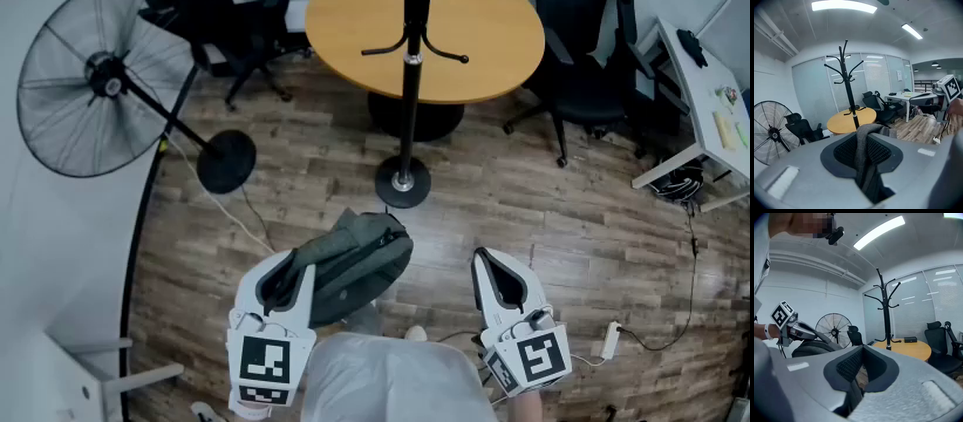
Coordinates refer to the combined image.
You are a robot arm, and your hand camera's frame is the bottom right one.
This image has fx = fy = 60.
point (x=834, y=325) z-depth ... 4.0 feet
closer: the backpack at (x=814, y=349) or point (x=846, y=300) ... The backpack at (x=814, y=349)
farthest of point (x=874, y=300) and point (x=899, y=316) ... Point (x=874, y=300)
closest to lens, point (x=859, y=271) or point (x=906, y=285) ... Point (x=906, y=285)
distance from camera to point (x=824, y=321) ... 3.6 feet
